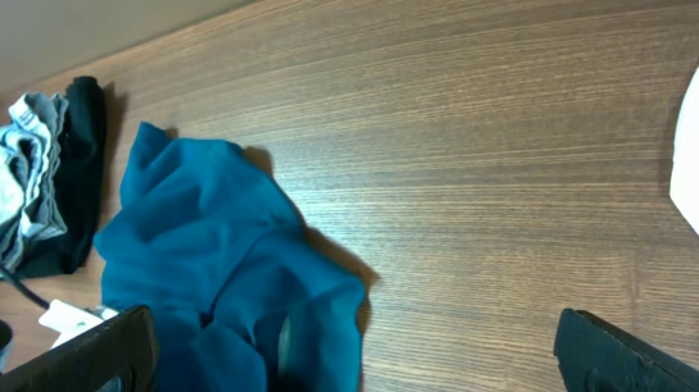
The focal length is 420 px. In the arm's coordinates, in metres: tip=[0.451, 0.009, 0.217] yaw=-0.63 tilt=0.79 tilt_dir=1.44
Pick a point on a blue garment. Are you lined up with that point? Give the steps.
Blue garment: at (216, 265)
Spot straight below the gripper: (506, 296)
Error right in the picture ≈ -0.264 m
Error up in the picture ≈ 0.023 m
Picture right, in the arm's axes = (cos(yaw), sin(yaw)) = (cos(-0.63), sin(-0.63)) = (0.808, -0.589)
Picture up, in the arm's axes = (-sin(yaw), cos(yaw)) = (0.589, 0.808)
Move = error right × picture right + error up × picture up = -0.264 × (0.808, -0.589) + 0.023 × (0.589, 0.808) = (-0.200, 0.174) m
Target = tip + move = (0.451, 0.009) + (-0.200, 0.174) = (0.251, 0.183) m
Length of the move = √((-0.200)² + 0.174²) = 0.265 m
Lined up (within 0.02 m)? 0.265 ≥ 0.02, so no
